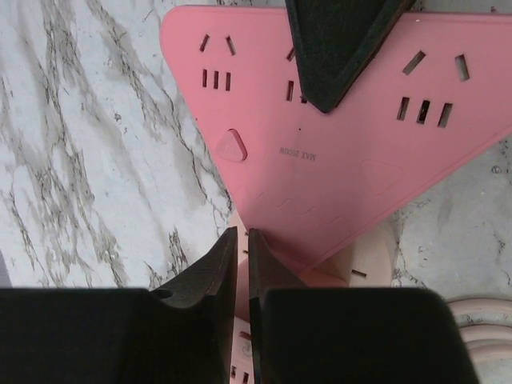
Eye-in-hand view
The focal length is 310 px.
**Question:** What left-right shift would put the TCP in line with the triangular power strip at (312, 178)?
**Answer:** right by 29 mm

**Question:** Tell me whether the jaws would still fall short of the triangular power strip once pushed 20 mm along their axis.
**Answer:** nope

